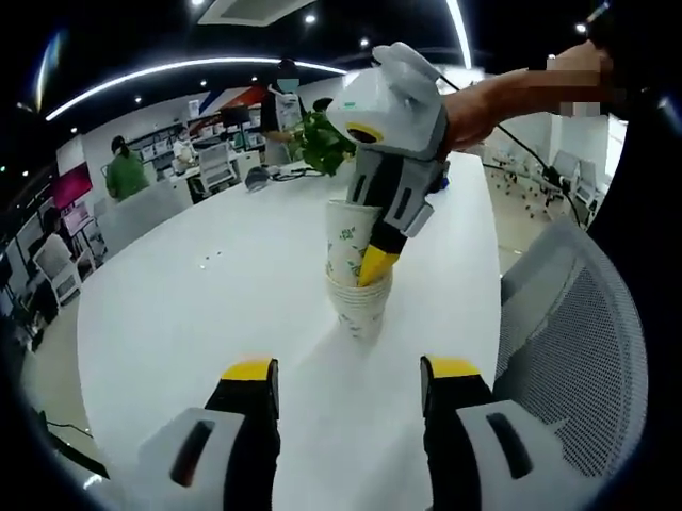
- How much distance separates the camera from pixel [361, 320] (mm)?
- 255 millimeters
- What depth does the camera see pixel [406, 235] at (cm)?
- 18.7 centimeters
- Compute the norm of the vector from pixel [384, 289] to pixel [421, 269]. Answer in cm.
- 19.3 centimeters
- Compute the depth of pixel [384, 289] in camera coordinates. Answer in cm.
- 23.8 centimeters
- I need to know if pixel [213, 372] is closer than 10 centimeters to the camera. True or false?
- False
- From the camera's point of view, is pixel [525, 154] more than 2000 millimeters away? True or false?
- True
